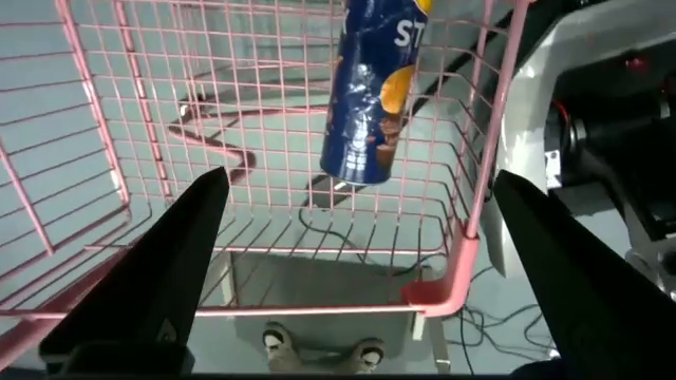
what is distance of the point at (x=351, y=98) to the camera
Measure in inches.
10.4
Estimate the camera's range to the point at (x=346, y=160). Measure in inches.
11.0
How far is the point at (x=406, y=43) to the blue chip can near (x=370, y=95)? Measure in inches.
1.7
Camera-to-pink cart near (x=464, y=264) range? Measure in inches.
9.4
